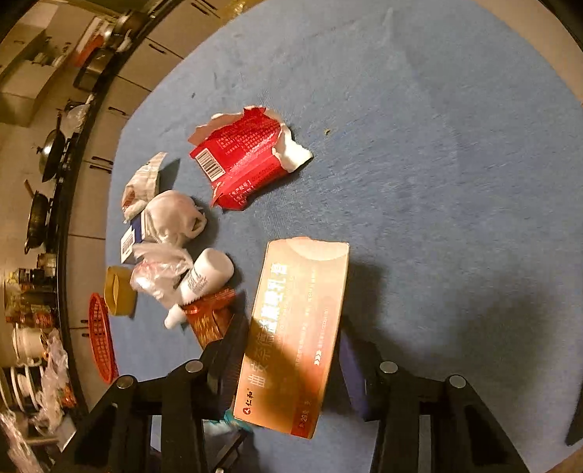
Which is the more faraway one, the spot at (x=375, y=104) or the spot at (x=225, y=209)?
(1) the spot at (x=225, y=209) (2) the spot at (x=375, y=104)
1
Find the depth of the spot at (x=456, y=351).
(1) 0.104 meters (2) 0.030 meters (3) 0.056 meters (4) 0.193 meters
1
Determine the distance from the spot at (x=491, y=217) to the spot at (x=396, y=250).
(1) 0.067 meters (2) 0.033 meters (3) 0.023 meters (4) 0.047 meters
1
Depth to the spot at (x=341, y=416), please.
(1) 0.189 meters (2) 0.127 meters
2
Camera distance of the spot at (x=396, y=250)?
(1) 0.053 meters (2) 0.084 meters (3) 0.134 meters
3
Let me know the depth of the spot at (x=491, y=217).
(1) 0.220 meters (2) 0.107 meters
2
